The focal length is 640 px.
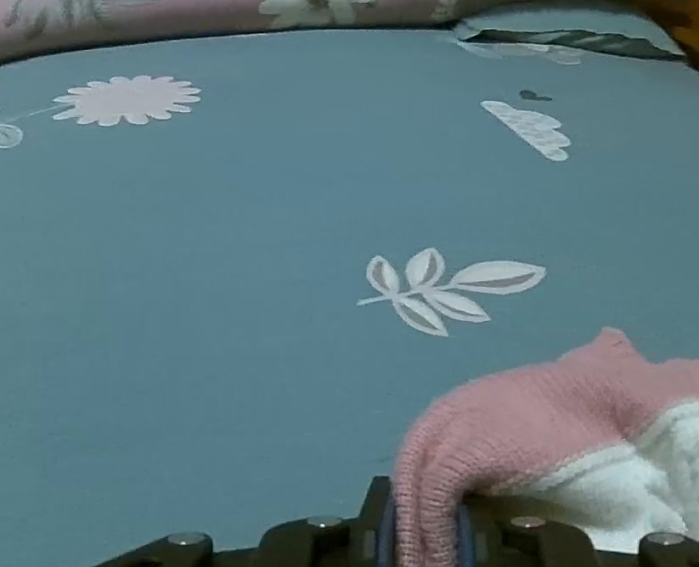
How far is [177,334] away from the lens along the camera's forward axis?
0.332 meters

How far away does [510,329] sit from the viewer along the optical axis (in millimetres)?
354

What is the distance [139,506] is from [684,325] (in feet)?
1.109

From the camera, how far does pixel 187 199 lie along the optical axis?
44.0cm

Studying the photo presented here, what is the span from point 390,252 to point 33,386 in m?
0.230

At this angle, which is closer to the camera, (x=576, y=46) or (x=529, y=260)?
(x=529, y=260)

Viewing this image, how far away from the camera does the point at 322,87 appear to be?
0.638 meters

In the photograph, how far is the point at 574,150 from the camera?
0.569 meters

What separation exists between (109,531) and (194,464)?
50 millimetres

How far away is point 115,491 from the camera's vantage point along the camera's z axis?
251mm

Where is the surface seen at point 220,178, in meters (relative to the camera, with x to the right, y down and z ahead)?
(-0.097, -0.079, 0.466)

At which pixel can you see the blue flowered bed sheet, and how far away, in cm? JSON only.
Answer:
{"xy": [95, 322], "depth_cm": 33.3}

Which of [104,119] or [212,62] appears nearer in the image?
[104,119]

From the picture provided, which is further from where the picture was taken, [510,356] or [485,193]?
[485,193]

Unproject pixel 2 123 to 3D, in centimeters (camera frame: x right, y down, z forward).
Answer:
(-34.4, -16.2, 54.6)

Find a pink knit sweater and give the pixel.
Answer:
(520, 416)

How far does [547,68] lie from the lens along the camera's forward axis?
0.788m

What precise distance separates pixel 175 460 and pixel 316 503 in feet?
0.218

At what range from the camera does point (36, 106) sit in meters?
0.577
